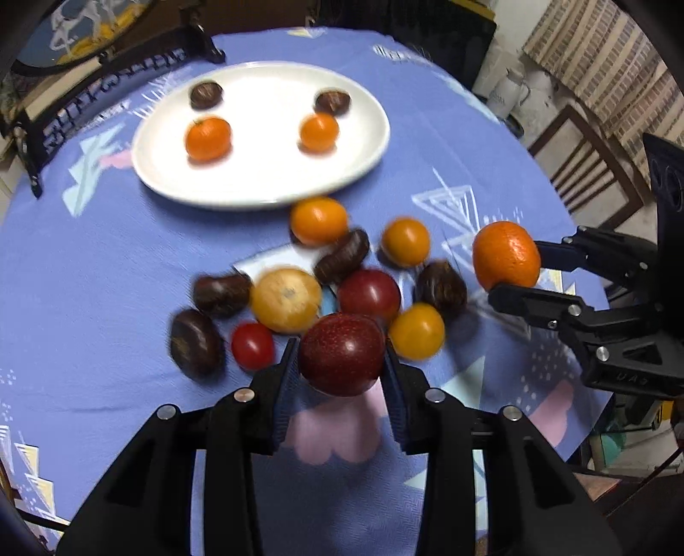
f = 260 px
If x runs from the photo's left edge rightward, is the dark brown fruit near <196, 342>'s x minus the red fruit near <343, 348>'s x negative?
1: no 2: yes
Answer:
2: yes
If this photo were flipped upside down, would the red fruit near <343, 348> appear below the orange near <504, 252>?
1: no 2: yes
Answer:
1: no
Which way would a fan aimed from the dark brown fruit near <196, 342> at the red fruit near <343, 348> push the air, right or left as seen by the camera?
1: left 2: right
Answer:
2: right
